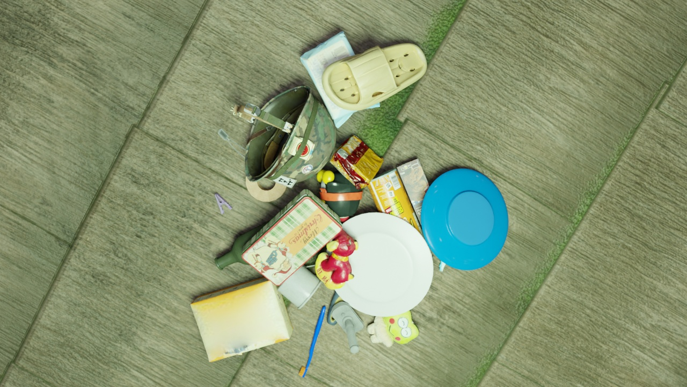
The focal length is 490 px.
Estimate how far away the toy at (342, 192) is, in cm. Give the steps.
Edge pixels: (317, 172), (356, 211)
Physical size ≈ 12.1 cm
Size in the image = √((356 - 317)² + (211 - 172)²) = 55 px
Distance = focal length × physical size / size in the image = 490 × 12.1 / 55 = 107.8 cm
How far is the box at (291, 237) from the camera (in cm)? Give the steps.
Edge pixels: (256, 270), (326, 205)
Physical size ≈ 20.2 cm
Size in the image = √((326 - 256)² + (270 - 205)²) = 96 px
Distance = focal length × physical size / size in the image = 490 × 20.2 / 96 = 103.1 cm
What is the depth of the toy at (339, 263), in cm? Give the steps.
Edge pixels: (318, 278), (357, 242)
Physical size ≈ 11.5 cm
Size in the image = √((357 - 318)² + (278 - 242)²) = 53 px
Distance = focal length × physical size / size in the image = 490 × 11.5 / 53 = 106.3 cm
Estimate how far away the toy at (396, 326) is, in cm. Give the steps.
Edge pixels: (370, 337), (418, 328)
Physical size ≈ 11.4 cm
Size in the image = √((418 - 370)² + (337 - 328)²) = 49 px
Distance = focal length × physical size / size in the image = 490 × 11.4 / 49 = 114.0 cm
